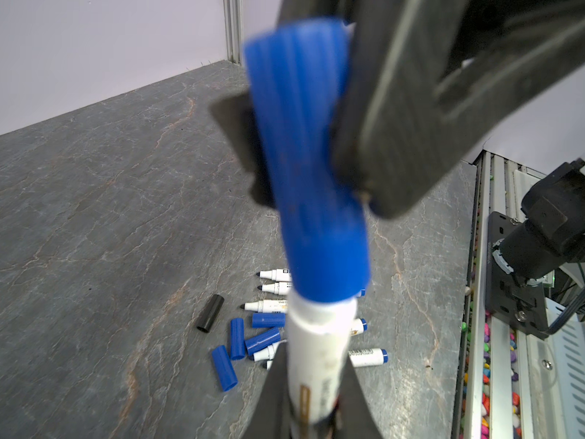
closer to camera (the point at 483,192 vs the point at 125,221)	point at 125,221
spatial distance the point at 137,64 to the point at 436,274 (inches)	26.6
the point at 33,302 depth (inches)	10.3
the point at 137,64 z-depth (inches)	21.1
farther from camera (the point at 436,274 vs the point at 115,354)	point at 436,274
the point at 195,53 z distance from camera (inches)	25.1
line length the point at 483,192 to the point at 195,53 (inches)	28.7
